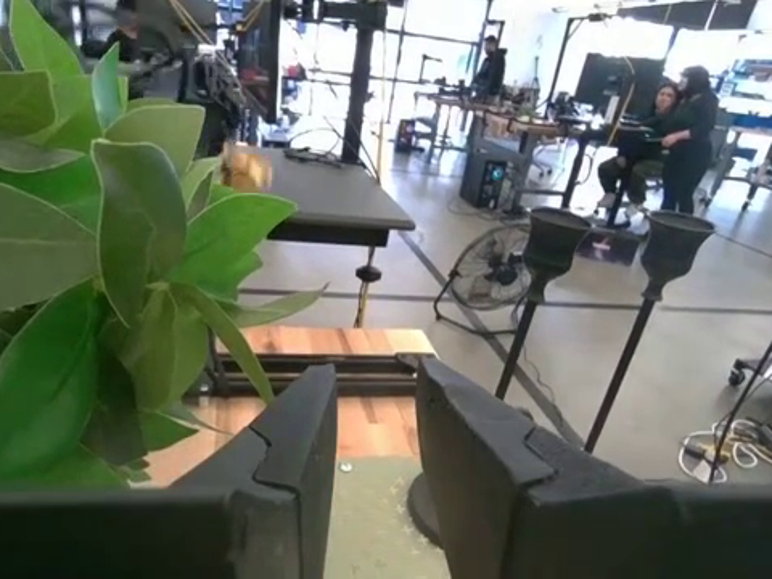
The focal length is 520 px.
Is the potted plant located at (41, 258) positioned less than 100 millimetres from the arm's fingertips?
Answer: yes
